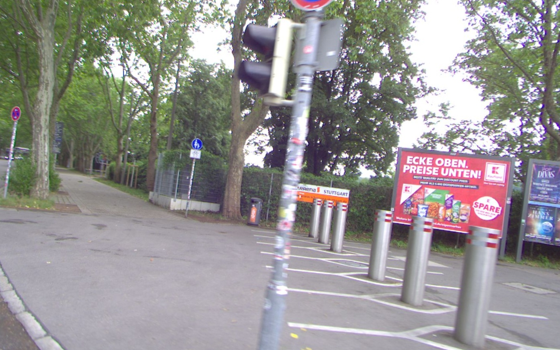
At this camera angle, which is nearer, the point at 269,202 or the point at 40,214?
the point at 40,214

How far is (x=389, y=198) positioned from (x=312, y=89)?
14.0 meters

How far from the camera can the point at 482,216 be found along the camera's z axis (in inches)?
573

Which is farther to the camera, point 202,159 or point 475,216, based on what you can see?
point 202,159

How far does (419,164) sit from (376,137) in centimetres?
1295

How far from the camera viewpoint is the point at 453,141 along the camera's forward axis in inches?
1484

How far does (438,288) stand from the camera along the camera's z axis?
25.1 ft

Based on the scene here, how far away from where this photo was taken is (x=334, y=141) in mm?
26017

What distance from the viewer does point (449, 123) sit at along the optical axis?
35243mm

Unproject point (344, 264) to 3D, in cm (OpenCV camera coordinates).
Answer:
(138, 188, 875)

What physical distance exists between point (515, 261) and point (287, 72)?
14133 millimetres

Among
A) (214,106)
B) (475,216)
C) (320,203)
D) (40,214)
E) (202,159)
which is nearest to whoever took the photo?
(40,214)

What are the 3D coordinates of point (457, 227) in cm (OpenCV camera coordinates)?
(626, 180, 1469)

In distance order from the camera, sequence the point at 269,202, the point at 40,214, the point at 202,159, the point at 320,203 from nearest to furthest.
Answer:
the point at 40,214 → the point at 320,203 → the point at 269,202 → the point at 202,159

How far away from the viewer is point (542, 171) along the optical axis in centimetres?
1439

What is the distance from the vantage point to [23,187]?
479 inches

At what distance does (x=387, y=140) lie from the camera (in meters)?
28.1

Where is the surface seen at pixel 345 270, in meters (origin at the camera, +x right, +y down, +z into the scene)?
(1.30, 1.84, 8.08)

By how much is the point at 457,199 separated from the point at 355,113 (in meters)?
10.6

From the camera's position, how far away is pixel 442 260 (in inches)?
466

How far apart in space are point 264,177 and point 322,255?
786cm

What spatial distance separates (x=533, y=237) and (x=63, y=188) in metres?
23.6

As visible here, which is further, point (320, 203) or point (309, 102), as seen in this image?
point (320, 203)
